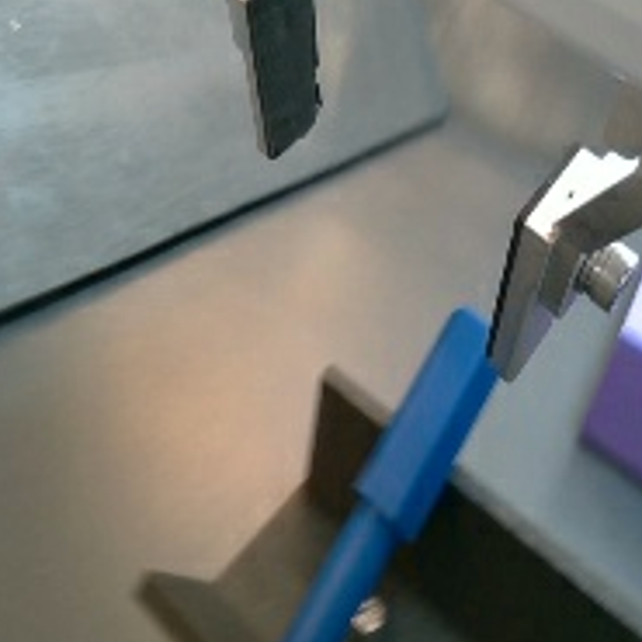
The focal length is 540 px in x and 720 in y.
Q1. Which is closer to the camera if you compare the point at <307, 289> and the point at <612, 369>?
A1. point at <612, 369>

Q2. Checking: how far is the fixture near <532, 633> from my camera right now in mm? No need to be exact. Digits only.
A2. 169

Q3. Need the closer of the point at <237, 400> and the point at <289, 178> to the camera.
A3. point at <237, 400>

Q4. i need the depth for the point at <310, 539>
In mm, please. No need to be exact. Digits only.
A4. 201

